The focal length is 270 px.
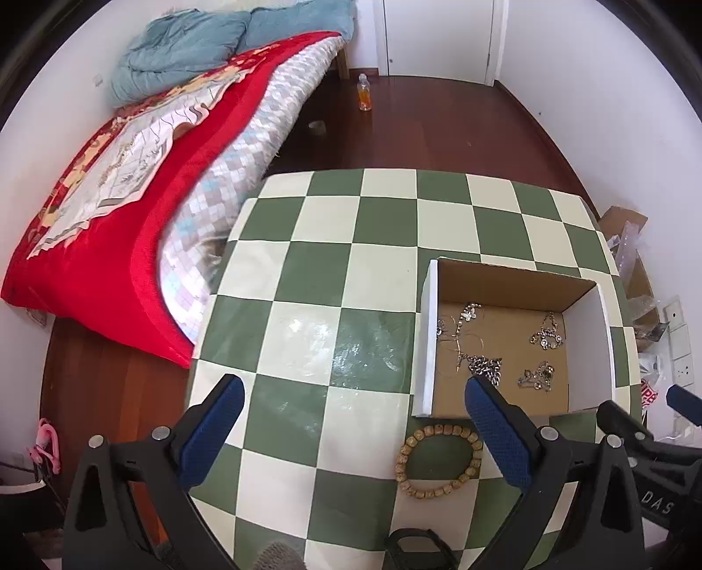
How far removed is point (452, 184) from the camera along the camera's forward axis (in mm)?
338

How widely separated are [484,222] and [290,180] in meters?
0.281

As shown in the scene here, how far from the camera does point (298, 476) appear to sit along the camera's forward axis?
20.3cm

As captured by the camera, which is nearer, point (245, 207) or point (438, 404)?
point (438, 404)

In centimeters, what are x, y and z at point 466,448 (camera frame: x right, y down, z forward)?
(10.3, 13.7, 20.0)

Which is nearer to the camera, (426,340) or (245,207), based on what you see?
(426,340)

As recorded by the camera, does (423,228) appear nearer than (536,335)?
No

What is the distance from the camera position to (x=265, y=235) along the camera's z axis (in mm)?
326

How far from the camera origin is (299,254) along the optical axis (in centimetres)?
30.8

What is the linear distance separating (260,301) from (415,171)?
0.918 feet

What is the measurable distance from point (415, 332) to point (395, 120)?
4.484 ft

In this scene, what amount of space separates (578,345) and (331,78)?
2317mm

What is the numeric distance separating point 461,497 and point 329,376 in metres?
0.174

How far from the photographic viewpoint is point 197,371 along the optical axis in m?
0.254

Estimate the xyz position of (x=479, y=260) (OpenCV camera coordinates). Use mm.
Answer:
(145, -42, 282)

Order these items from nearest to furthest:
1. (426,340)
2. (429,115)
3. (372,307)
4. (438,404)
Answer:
(426,340) → (438,404) → (372,307) → (429,115)

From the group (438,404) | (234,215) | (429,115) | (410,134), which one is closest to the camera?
(438,404)

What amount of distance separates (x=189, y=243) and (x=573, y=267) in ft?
1.724

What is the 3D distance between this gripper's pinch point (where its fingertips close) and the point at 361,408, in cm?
11.8

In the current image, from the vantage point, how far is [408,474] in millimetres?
197

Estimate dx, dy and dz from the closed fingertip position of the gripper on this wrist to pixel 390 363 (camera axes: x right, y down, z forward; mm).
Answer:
(35, 27, 114)

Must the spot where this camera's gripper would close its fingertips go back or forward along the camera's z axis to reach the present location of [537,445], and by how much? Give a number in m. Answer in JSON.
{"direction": "back", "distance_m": 0.074}

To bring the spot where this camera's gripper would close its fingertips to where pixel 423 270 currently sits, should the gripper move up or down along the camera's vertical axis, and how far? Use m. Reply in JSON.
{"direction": "up", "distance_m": 0.063}

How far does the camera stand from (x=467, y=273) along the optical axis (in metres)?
0.214

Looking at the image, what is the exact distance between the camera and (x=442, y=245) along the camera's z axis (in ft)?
0.967

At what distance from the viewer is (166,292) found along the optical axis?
30.5cm

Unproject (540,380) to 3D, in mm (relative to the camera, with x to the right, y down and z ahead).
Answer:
(190, 84, 215)
